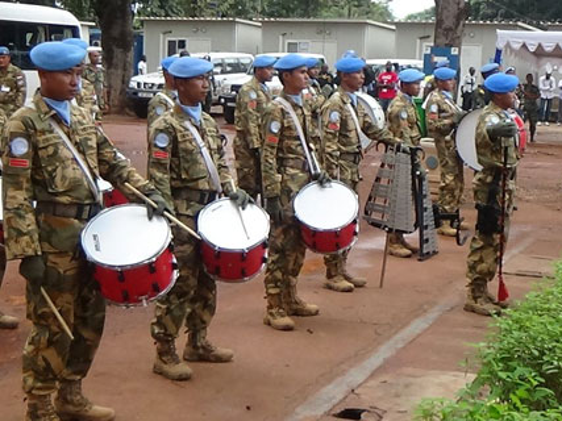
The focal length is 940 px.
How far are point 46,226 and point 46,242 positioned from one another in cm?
8

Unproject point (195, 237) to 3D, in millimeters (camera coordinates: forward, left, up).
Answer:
(5603, 510, -161)

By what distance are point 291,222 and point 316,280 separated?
197cm

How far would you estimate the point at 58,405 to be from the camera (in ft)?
16.4

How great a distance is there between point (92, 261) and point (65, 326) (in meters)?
0.35

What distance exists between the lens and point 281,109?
277 inches

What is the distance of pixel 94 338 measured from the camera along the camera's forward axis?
16.1 feet

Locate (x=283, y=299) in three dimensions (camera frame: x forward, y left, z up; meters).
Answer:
(7.35, -0.02, -0.69)

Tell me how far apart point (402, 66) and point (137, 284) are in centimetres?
2689

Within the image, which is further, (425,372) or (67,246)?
(425,372)

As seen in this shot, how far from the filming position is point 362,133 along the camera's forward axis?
29.5ft

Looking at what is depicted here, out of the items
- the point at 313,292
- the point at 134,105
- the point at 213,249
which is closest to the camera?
the point at 213,249

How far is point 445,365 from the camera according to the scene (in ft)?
20.5

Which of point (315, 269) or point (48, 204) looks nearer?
point (48, 204)

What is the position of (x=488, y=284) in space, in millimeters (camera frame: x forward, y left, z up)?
(8785, -1949, -697)

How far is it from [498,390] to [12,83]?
445 inches

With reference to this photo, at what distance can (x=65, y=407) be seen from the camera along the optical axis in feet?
16.4

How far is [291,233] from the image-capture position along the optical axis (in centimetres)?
701

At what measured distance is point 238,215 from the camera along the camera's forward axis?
5.61 metres

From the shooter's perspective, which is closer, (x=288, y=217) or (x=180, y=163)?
(x=180, y=163)

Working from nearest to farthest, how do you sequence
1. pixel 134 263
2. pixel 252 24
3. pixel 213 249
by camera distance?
pixel 134 263
pixel 213 249
pixel 252 24

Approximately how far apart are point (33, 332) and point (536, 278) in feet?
19.0

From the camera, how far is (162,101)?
8754 mm
